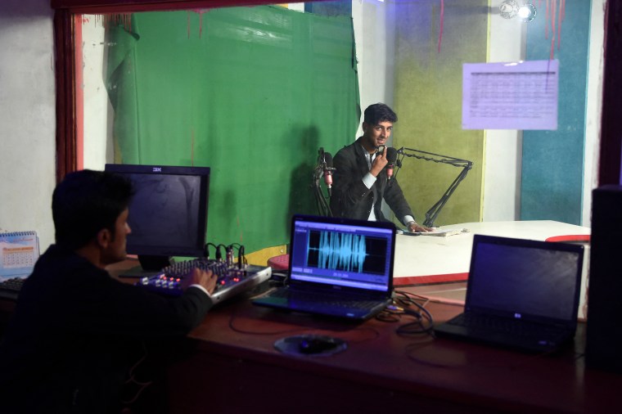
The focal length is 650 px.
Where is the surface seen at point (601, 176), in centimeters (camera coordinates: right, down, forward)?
(78, -8, 174)

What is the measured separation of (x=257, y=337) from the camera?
1.66 meters

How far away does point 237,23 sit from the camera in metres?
3.63

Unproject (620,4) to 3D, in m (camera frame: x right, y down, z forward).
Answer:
(0.80, -0.52, 1.68)

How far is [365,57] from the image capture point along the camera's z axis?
4855 mm

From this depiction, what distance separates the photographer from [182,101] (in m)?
3.24

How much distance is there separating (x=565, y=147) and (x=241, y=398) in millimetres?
4044

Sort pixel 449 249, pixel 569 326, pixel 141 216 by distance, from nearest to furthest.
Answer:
pixel 569 326 → pixel 141 216 → pixel 449 249

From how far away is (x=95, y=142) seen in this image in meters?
2.80

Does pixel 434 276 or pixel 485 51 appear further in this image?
pixel 485 51

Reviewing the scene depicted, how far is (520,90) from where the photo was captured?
203 cm

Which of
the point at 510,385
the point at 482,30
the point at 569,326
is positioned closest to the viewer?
the point at 510,385

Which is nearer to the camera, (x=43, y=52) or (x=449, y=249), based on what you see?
(x=43, y=52)

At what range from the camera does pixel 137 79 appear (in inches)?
115

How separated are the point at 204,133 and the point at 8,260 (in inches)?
54.0

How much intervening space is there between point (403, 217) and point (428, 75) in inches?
54.7

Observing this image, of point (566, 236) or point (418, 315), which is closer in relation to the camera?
point (418, 315)

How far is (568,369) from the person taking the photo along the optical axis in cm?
145

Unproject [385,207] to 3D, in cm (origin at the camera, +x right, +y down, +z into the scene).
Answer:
(50, 0, 439)

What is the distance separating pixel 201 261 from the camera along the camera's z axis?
83.7 inches

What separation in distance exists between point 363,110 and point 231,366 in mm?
3361

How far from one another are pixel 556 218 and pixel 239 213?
2.67 meters

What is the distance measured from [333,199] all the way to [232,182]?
2.70ft
